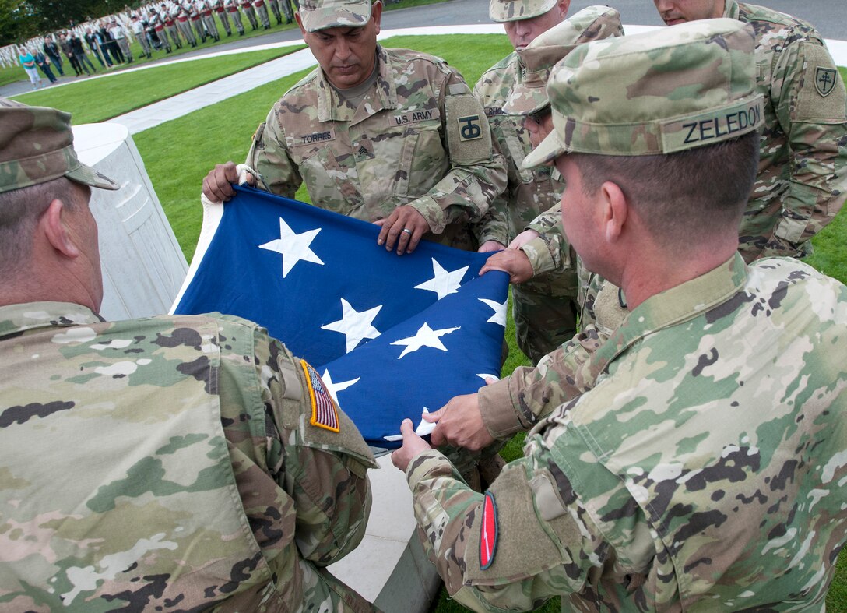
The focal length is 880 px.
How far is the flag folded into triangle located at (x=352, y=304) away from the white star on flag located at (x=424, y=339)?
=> 0.27m
